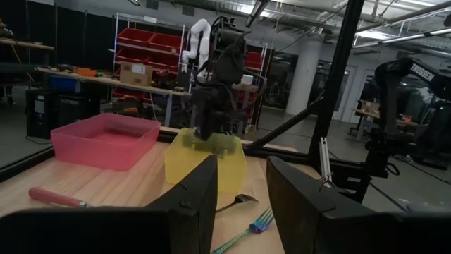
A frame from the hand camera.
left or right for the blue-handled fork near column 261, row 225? Right
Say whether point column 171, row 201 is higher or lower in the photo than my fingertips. Lower
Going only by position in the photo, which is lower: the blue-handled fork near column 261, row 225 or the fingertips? The blue-handled fork near column 261, row 225
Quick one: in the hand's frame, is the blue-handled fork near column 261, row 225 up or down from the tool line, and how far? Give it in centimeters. 25.1 cm down
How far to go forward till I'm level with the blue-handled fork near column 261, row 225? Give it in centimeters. 23.4 cm
